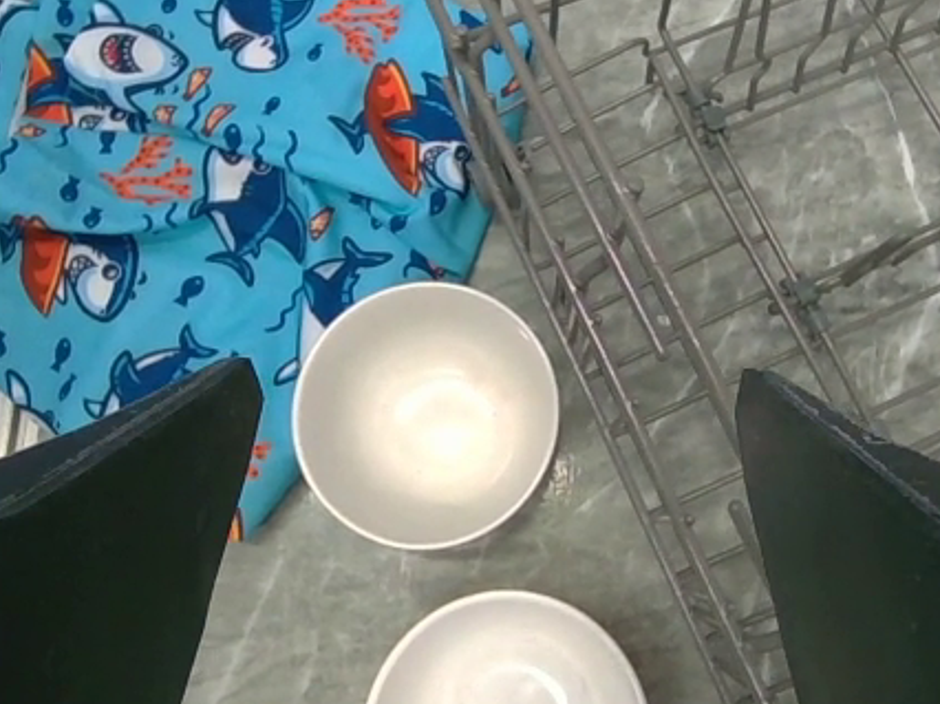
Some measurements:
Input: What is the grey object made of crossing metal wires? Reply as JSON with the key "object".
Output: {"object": "wire rack"}
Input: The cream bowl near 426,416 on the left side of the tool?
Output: yes
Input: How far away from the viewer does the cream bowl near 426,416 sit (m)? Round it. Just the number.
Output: 0.43
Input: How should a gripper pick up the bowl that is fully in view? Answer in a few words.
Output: Gently pinch its rim
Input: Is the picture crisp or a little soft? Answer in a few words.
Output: A little soft
